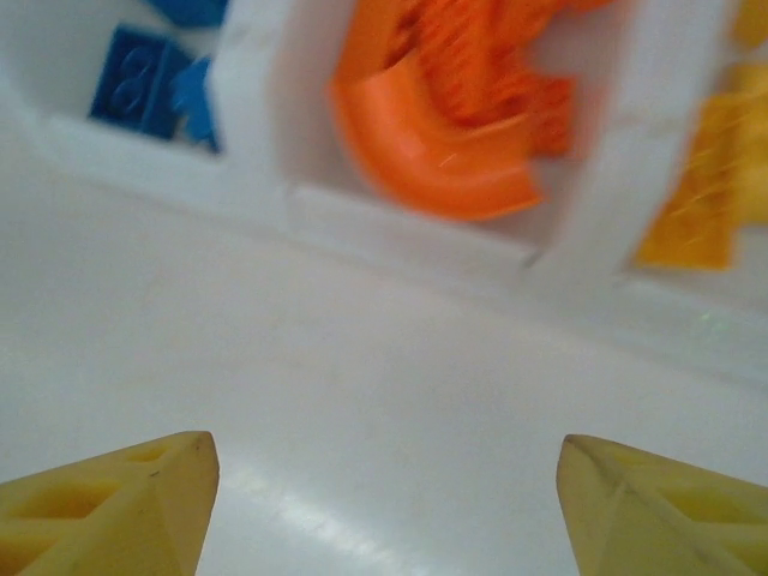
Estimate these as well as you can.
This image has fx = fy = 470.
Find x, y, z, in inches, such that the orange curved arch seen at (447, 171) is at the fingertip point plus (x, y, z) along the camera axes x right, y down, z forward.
(0.9, -3.0, 3.1)
